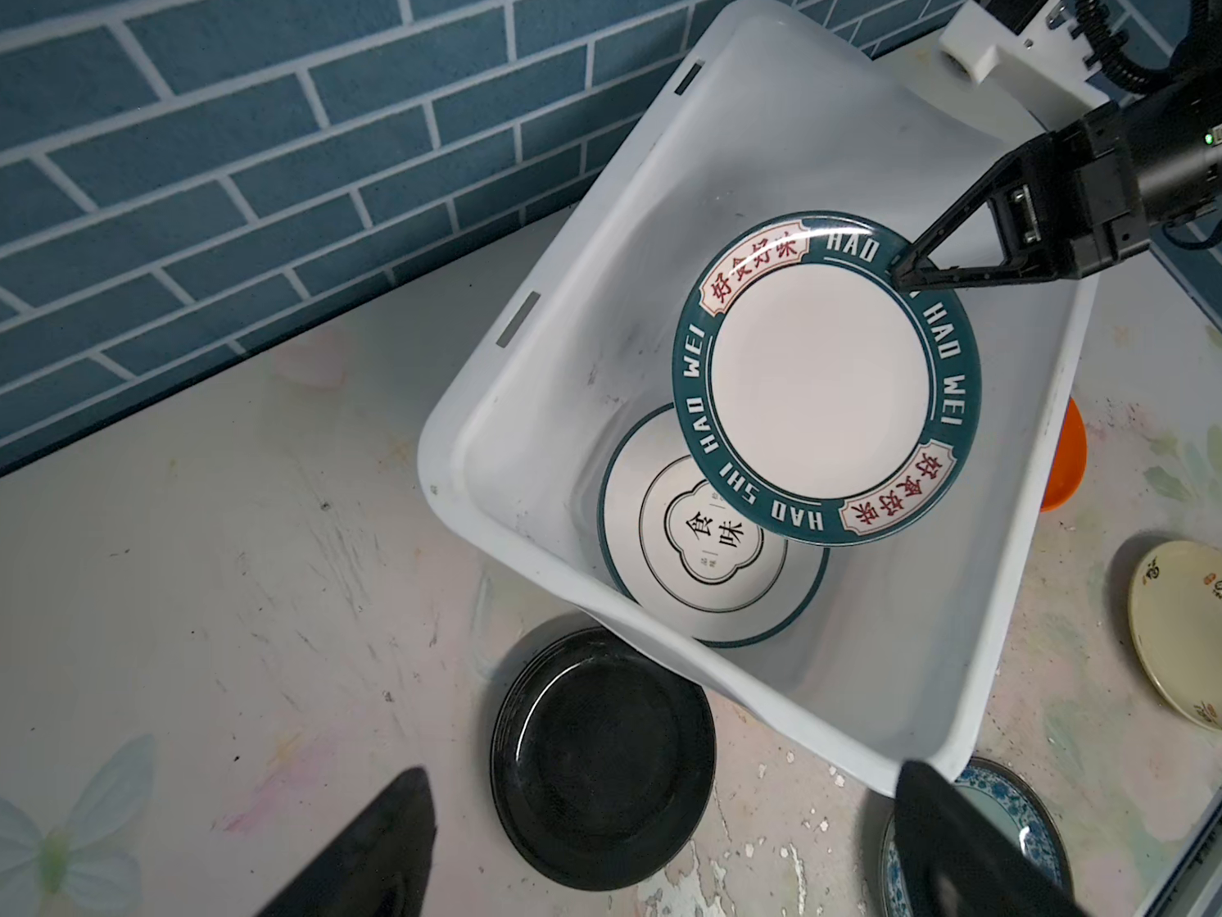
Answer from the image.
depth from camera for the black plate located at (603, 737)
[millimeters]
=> roughly 376 millimeters
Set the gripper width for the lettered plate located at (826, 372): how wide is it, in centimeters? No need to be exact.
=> roughly 17 centimeters
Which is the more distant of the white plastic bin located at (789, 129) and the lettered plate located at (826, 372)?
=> the white plastic bin
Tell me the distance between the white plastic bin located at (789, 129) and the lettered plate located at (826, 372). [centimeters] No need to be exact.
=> roughly 24 centimeters
